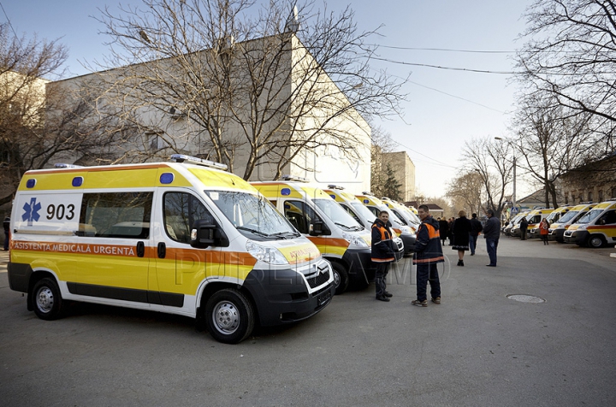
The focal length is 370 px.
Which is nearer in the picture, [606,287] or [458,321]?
[458,321]

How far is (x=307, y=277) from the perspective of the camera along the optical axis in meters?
5.14

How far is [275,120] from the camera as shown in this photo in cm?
1672

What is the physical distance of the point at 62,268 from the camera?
599 centimetres

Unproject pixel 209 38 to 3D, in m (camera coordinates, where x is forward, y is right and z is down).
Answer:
(11.93, -3.22, -5.37)

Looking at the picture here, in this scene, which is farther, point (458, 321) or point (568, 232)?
point (568, 232)

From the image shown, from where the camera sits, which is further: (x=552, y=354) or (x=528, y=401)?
(x=552, y=354)

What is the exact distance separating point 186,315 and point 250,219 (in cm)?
163

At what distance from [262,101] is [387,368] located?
1595cm

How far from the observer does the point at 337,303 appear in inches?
278

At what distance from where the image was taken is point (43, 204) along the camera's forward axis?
6305 mm

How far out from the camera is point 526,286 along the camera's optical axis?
8711 mm

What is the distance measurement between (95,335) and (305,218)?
441cm

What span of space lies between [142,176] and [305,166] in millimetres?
14287

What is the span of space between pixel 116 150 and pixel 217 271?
18.5 m

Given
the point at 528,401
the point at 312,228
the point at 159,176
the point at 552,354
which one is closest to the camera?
the point at 528,401

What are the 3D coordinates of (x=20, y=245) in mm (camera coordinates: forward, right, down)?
(6395, -5015, 740)

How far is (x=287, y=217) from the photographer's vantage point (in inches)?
325

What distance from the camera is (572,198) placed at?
50062 mm

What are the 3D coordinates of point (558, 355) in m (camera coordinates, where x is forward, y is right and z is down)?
(4.57, 3.13, 1.90)

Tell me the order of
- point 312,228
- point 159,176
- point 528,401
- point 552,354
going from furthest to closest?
point 312,228, point 159,176, point 552,354, point 528,401

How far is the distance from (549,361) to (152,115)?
63.9 feet

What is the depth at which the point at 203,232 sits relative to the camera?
4852 mm
